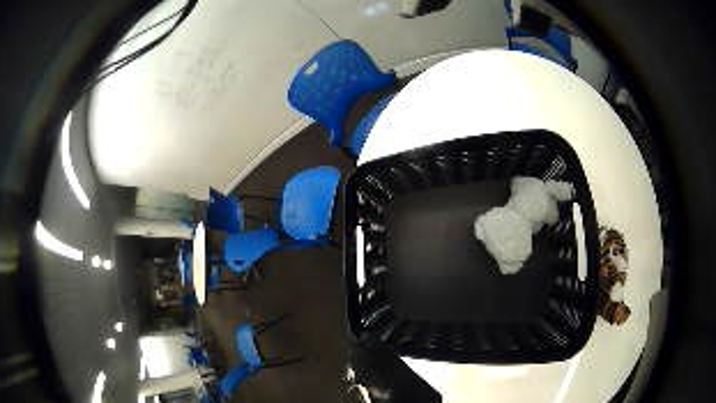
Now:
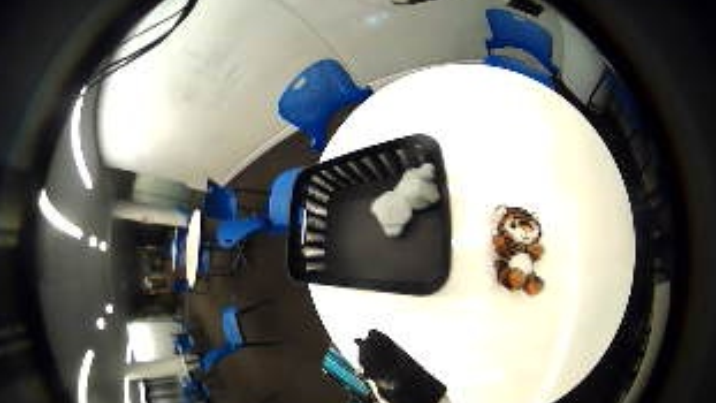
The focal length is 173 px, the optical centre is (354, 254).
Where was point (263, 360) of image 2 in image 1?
[283, 376]
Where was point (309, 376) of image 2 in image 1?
[331, 393]
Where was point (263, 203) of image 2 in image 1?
[273, 212]
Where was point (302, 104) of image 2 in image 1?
[317, 93]
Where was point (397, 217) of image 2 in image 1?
[517, 244]
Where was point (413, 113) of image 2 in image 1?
[484, 99]
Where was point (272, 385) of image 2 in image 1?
[294, 401]
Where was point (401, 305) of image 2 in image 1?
hidden
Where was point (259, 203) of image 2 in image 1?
[267, 212]
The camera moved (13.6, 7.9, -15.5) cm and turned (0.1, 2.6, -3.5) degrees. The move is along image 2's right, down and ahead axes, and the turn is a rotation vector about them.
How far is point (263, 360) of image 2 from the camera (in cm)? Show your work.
Same point in image 1: (283, 376)
Lens distortion: too large to triangulate
Depth by eye ≈ 197.8 cm
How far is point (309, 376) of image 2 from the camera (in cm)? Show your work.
Same point in image 1: (331, 393)
Lens distortion: too large to triangulate
Depth by eye ≈ 159.1 cm
